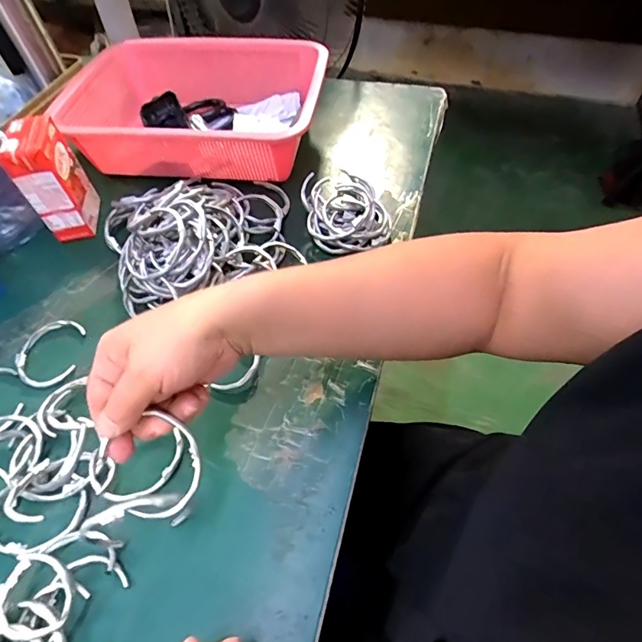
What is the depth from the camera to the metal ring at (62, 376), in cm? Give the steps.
Edge pixels: (19, 379), (83, 327)
Real size parallel to the image plane ≈ 7.4 cm
Size in the image = √((83 − 19)² + (379 − 327)²) = 82 px
Focal length ≈ 440 px
Depth = focal length × real size / size in the image = 440 × 7.4 / 82 = 39.7 cm
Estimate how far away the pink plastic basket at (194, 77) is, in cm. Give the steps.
Edge pixels: (52, 101), (313, 112)
Real size parallel to the image plane ≈ 32.3 cm
Size in the image = √((313 − 52)² + (112 − 101)²) = 261 px
Depth = focal length × real size / size in the image = 440 × 32.3 / 261 = 54.5 cm
